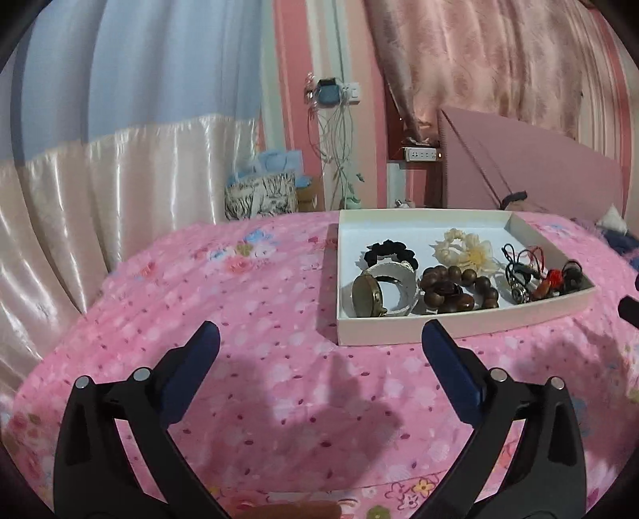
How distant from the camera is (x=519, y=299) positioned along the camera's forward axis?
0.20 meters

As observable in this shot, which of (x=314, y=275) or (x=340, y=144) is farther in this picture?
(x=340, y=144)

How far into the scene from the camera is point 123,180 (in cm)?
32.6

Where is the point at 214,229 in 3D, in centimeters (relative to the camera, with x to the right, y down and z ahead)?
(-20.0, -5.0, 44.2)

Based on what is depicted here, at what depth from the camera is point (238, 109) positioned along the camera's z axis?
2.792ft

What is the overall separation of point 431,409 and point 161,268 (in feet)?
1.21

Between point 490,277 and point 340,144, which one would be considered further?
point 340,144

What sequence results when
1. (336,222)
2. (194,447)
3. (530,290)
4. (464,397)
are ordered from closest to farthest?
(464,397), (194,447), (530,290), (336,222)

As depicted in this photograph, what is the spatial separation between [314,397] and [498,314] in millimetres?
165

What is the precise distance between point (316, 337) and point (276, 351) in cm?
3.7

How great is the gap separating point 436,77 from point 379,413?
1.16 metres

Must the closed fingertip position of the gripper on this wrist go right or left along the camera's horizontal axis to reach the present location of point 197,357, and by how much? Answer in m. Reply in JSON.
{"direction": "left", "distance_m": 0.047}

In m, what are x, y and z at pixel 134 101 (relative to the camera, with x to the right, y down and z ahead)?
(-0.330, -0.277, 0.282)

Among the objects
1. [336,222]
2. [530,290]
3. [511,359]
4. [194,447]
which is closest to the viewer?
[194,447]

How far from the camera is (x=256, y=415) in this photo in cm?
14.1

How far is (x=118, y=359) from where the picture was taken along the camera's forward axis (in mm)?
164

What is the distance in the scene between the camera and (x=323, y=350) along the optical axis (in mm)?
194

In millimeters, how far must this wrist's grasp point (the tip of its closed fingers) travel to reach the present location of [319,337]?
84

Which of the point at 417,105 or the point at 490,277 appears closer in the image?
the point at 490,277

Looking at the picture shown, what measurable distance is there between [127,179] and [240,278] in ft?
1.00

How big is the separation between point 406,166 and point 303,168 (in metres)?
0.45

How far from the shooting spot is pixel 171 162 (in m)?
0.45

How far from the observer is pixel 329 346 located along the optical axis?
7.75 inches

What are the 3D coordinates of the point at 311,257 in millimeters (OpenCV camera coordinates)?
(-9, 3, 326)

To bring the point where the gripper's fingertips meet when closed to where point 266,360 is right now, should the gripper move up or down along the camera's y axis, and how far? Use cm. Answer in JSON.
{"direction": "down", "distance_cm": 5.1}

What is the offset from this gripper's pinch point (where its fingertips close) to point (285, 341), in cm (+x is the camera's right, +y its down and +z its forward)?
(-2.8, 4.0, 7.3)

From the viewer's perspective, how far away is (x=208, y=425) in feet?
0.43
